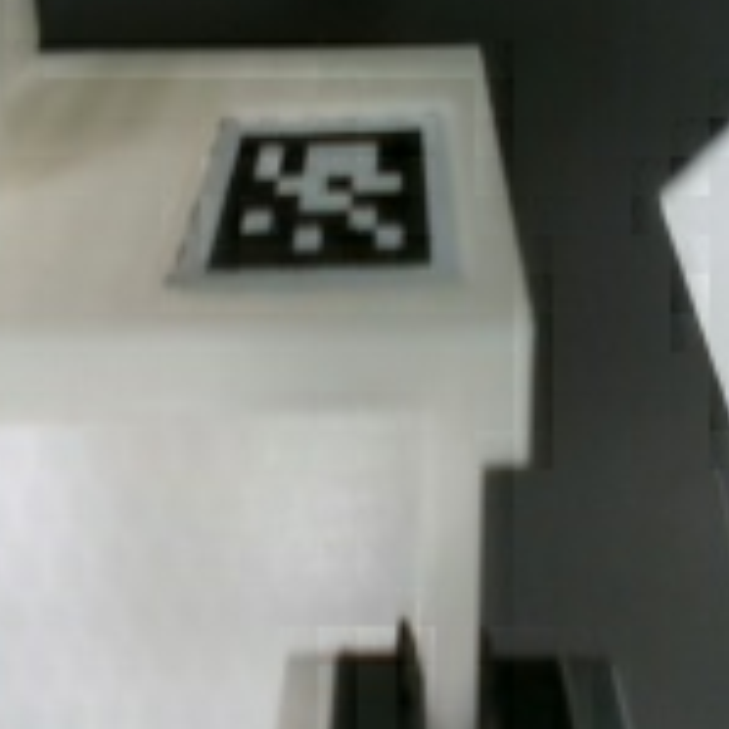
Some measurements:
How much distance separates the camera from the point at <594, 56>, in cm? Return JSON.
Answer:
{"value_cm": 13.0}
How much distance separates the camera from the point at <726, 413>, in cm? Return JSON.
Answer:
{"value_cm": 14.1}
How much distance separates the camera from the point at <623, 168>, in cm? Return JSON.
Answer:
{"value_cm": 13.4}
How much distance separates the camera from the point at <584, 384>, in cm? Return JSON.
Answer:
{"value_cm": 14.4}
